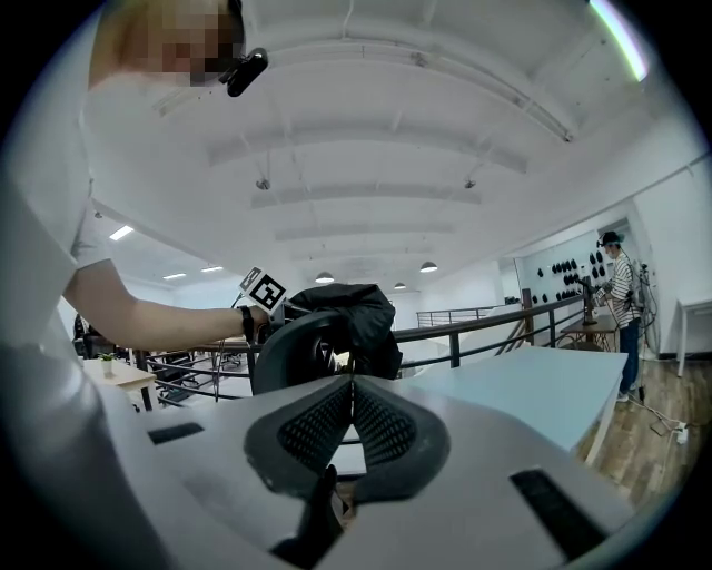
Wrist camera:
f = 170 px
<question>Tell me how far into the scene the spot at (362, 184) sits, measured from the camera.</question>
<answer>3.12 meters</answer>
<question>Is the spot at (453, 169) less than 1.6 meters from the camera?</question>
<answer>no</answer>
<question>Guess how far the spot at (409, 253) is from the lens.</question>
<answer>5.87 meters</answer>
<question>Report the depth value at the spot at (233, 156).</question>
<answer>1.85 meters</answer>
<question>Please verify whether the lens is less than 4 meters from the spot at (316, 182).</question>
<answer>yes</answer>
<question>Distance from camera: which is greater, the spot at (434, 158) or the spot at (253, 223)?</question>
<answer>the spot at (253, 223)</answer>
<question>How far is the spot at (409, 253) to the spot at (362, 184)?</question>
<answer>3.41 meters</answer>
